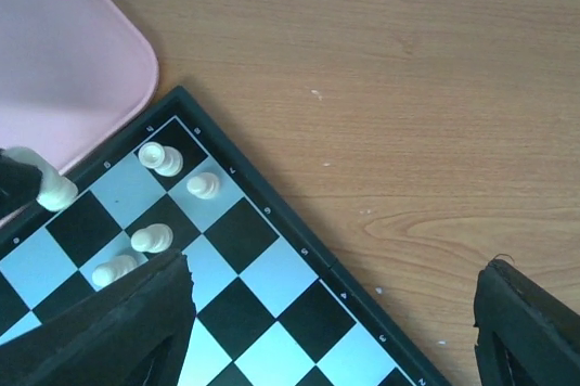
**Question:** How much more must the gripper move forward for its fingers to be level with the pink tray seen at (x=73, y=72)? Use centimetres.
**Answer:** Around 18.5 cm

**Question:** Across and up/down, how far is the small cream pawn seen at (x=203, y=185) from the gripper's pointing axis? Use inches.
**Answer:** 2.8 in left, then 2.0 in down

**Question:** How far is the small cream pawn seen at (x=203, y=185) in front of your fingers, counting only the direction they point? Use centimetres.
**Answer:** Around 11.5 cm

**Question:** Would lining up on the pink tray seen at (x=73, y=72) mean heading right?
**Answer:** No

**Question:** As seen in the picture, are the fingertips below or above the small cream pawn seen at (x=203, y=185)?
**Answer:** Below

